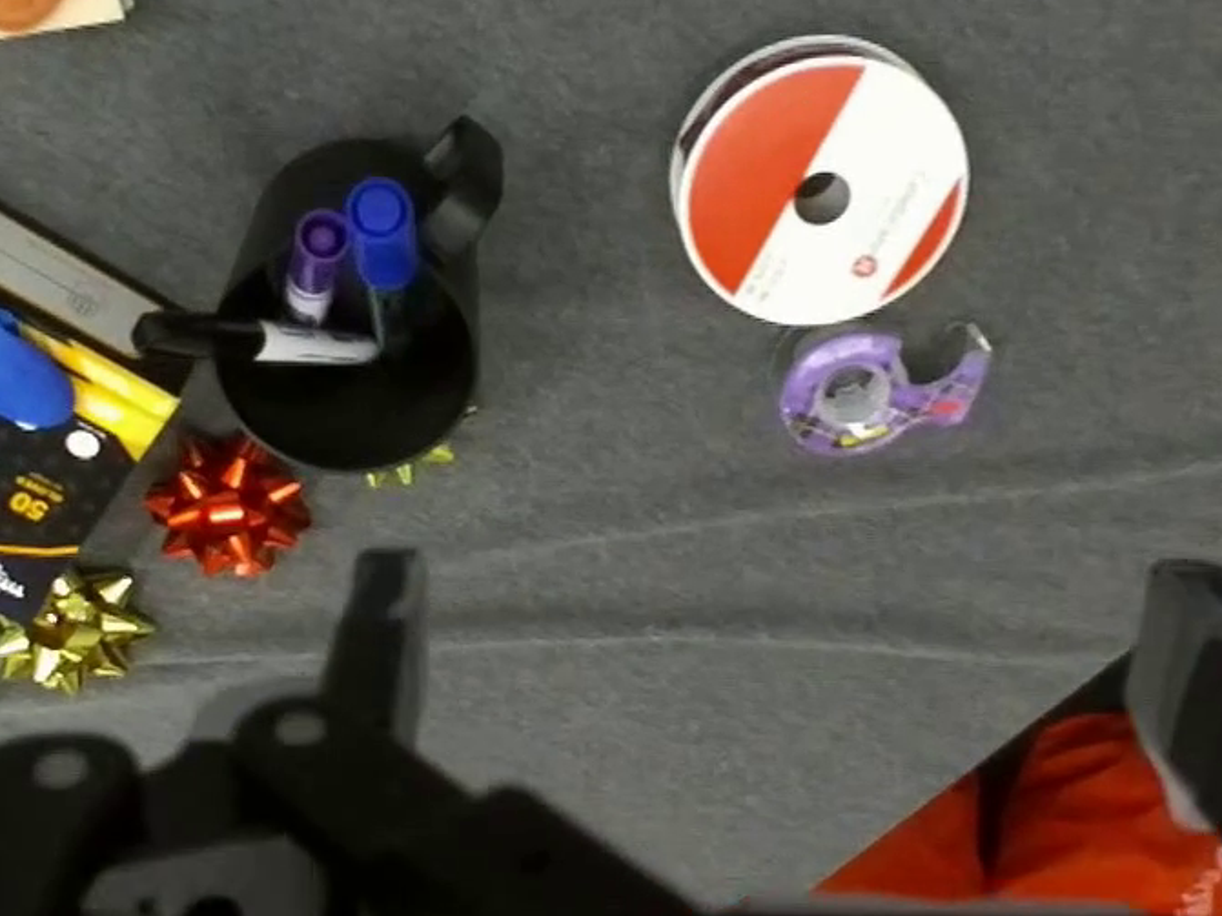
[request] How far away does the red-and-white roll at column 822, row 184 sit from the point where this was shot? No need to be exact.
[reply] 0.47 metres
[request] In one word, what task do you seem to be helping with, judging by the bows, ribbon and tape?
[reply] Gift-wrapping
[request] how far apart the red-and-white roll at column 822, row 184 and the cup at column 346, row 410
No need to be exact.
[reply] 0.18 metres
[request] Would a 0.05 metres slot accommodate the red-and-white roll at column 822, row 184 widthwise?
[reply] no
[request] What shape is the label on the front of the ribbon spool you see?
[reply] Round, with a central hole
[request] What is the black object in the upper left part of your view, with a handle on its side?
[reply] It is a black mug with markers in it.
